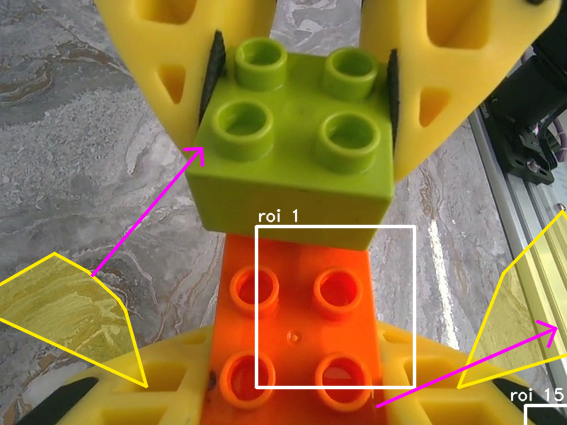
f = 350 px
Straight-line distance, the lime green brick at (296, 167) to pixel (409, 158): two centimetres.
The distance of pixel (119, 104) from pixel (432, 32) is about twenty centimetres.
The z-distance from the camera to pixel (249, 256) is seven centimetres.
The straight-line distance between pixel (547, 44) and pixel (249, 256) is forty-three centimetres.
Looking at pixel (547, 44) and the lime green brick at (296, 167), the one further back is pixel (547, 44).
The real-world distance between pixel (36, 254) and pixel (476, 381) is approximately seventeen centimetres.
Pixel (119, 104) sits twenty-one centimetres from the camera.
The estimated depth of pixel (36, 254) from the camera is sixteen centimetres.
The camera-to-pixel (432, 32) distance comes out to six centimetres.
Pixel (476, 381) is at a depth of six centimetres.
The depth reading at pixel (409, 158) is six centimetres.
